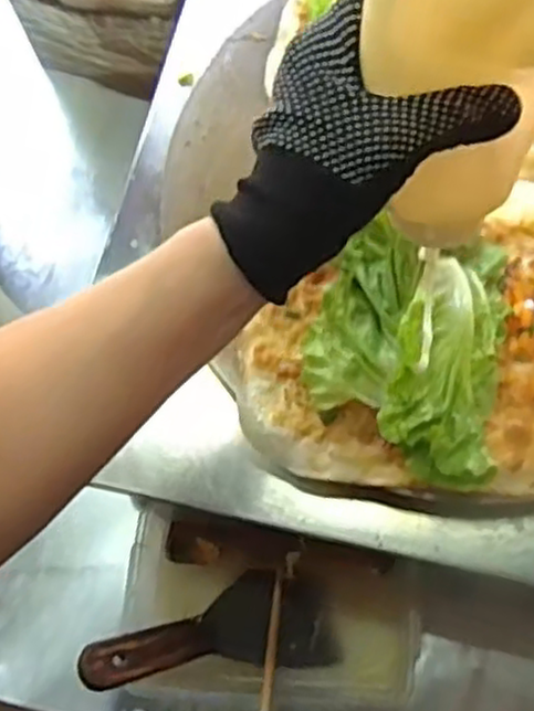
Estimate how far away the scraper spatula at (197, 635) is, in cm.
57.7
